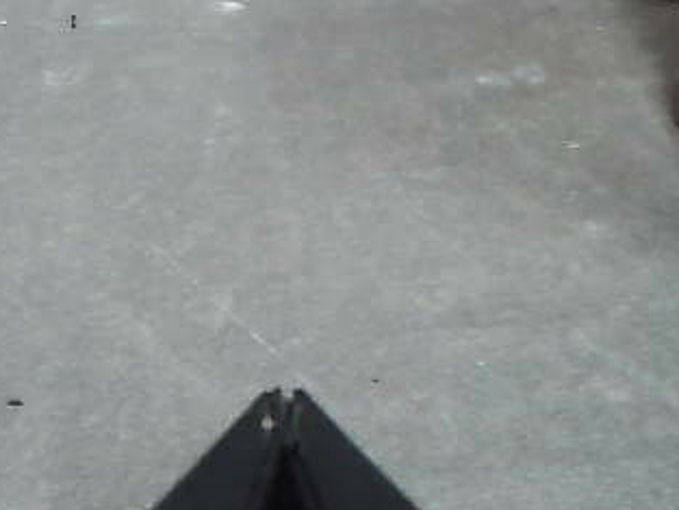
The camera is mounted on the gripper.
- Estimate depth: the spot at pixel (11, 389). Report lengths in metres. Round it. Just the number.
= 0.27
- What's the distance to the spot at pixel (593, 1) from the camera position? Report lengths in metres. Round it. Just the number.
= 0.50
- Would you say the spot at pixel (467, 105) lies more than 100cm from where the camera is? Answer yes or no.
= No.
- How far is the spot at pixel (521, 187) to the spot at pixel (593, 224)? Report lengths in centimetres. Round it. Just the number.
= 3
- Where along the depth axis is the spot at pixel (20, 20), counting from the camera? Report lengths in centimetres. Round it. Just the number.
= 46
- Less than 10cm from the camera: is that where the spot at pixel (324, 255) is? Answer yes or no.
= No.
